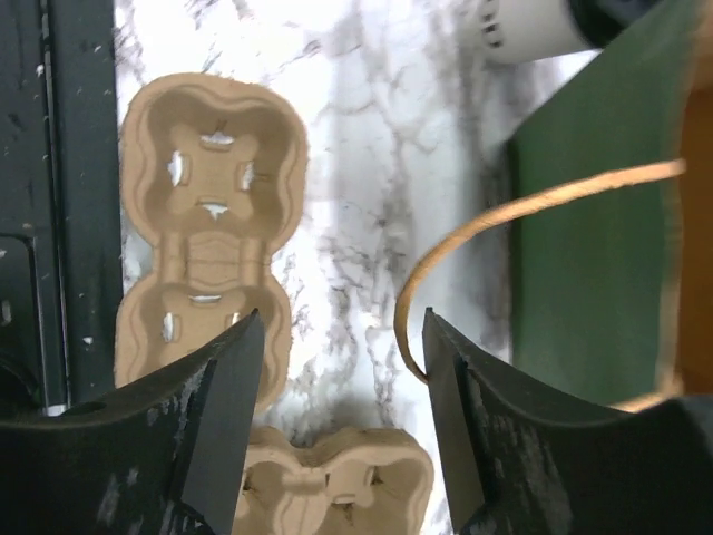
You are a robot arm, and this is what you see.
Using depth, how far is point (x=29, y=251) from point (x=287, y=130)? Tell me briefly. The actual distance between point (x=29, y=251) and point (x=287, y=130) is close to 173 mm.
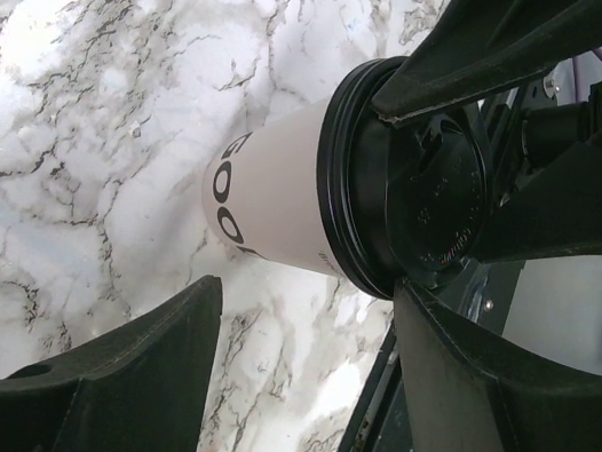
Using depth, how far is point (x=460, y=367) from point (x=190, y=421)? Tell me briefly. The actual distance between point (x=460, y=367) and point (x=190, y=421) is close to 72 mm.
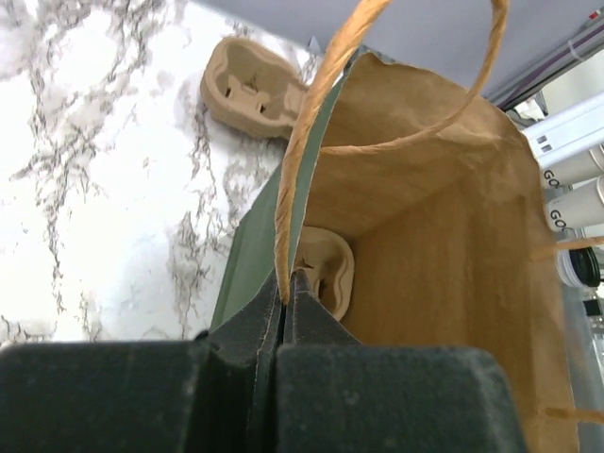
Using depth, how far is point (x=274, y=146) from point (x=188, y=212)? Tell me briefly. The actual distance between point (x=274, y=146) and point (x=188, y=212) is close to 146 mm.
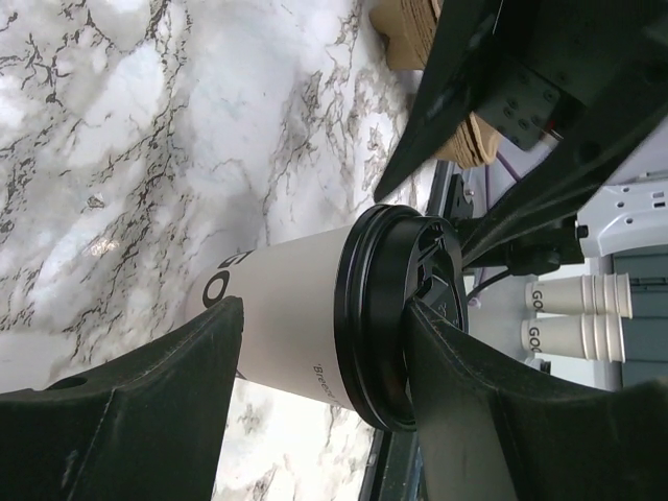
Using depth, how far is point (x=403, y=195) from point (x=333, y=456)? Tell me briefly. The actual distance between point (x=403, y=195) and point (x=333, y=456) is close to 253 mm.
